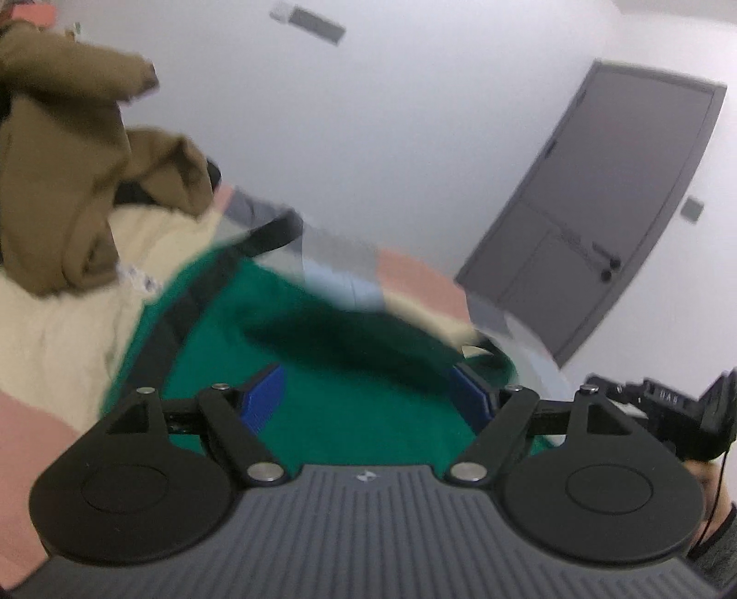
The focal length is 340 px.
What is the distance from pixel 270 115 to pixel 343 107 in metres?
0.349

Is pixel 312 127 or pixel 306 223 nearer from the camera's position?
pixel 306 223

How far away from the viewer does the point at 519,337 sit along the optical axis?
2.931ft

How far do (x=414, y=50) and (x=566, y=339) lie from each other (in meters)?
1.539

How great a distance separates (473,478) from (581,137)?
2163 millimetres

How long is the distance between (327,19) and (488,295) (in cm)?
166.3

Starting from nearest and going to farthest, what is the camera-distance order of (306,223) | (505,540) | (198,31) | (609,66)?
1. (505,540)
2. (306,223)
3. (198,31)
4. (609,66)

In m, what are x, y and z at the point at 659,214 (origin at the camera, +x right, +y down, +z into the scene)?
(1.266, -0.387, 1.089)

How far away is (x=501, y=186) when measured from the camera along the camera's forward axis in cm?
189.0

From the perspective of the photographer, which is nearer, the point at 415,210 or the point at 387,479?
the point at 387,479

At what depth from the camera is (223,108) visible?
52.80 inches

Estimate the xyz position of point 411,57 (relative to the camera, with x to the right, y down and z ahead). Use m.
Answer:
(0.208, -1.197, 1.394)

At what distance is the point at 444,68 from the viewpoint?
144.8 cm

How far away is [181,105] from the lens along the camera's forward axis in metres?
1.269

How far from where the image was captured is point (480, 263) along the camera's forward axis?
200.7cm

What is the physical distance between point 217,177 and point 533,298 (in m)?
1.506

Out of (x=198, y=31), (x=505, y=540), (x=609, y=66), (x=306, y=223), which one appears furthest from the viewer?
(x=609, y=66)

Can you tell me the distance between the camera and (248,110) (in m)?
1.384

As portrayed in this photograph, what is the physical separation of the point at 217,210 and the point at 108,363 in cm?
39.1

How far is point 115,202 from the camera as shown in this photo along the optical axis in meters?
0.415

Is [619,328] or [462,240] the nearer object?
[619,328]

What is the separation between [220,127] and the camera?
1.390m

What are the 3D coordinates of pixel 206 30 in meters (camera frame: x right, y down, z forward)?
(-0.742, -1.242, 1.091)
